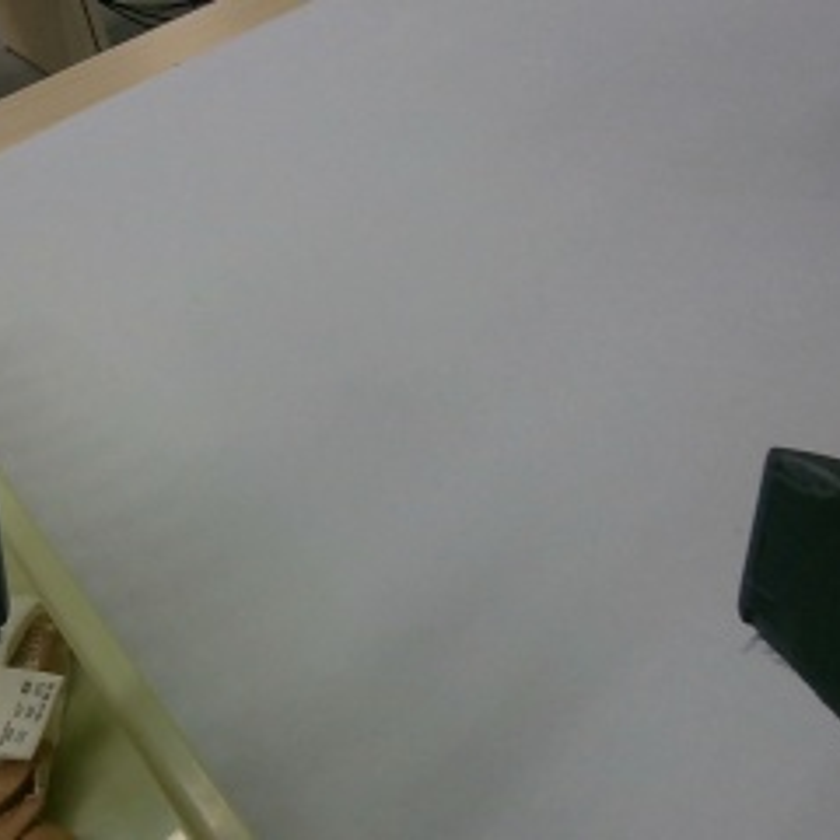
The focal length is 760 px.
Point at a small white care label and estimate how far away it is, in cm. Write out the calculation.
Position in the image: (19, 691)
Edges: (12, 759), (19, 668)
Size in the image = √((19 - 12)² + (759 - 668)²) = 91 px
Physical size ≈ 2.0 cm
Depth = focal length · physical size / size in the image = 760 · 2.0 / 91 = 16.7 cm
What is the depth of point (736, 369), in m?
0.239
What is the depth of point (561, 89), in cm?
35.5
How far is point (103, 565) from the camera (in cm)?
22.1
